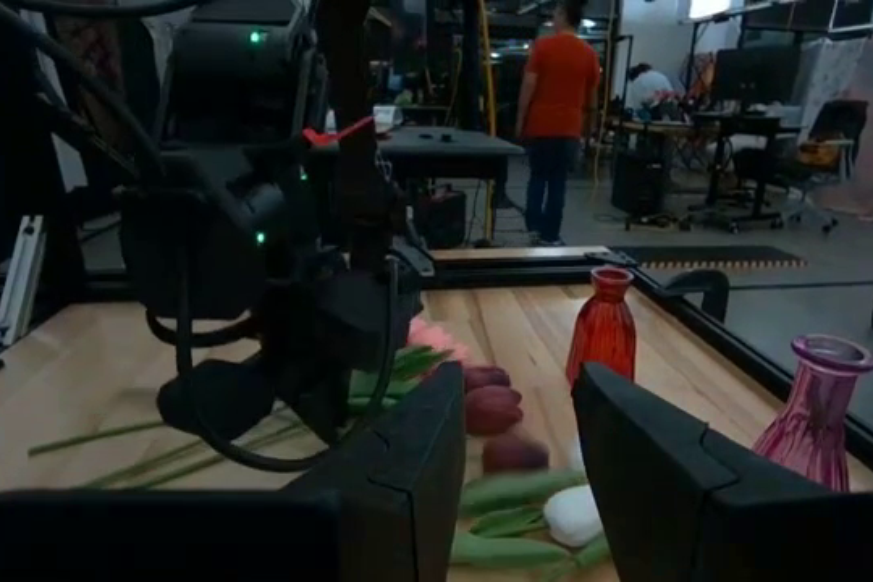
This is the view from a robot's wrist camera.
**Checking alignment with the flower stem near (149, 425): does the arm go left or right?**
left

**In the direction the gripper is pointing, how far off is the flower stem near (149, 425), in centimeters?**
24.6 centimeters

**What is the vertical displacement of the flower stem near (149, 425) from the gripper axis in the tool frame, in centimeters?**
down: 18.3 centimeters

